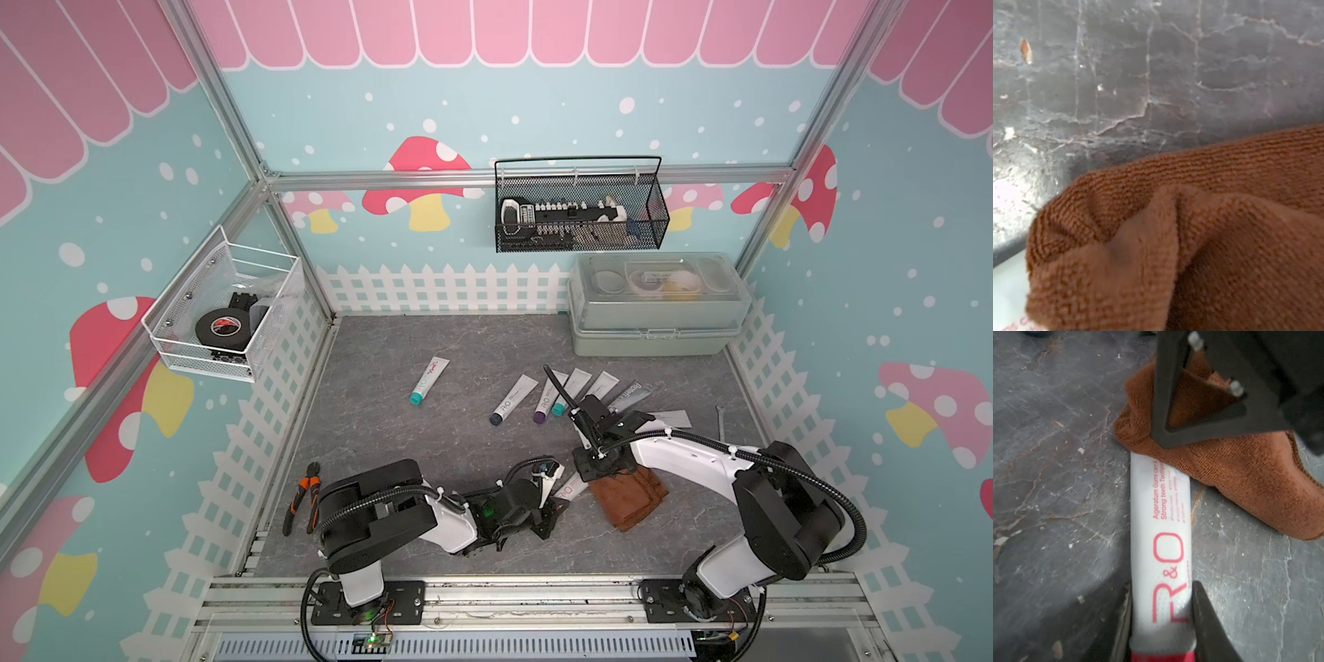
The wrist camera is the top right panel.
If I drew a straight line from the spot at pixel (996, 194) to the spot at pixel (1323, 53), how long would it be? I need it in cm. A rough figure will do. 11 cm.
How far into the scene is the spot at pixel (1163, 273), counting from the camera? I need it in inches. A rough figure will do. 3 in.
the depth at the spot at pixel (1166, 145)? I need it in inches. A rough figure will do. 4 in.
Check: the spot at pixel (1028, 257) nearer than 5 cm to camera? No.
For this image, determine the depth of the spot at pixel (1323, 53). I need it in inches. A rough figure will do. 4 in.
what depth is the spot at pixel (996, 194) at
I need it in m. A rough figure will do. 0.11 m.
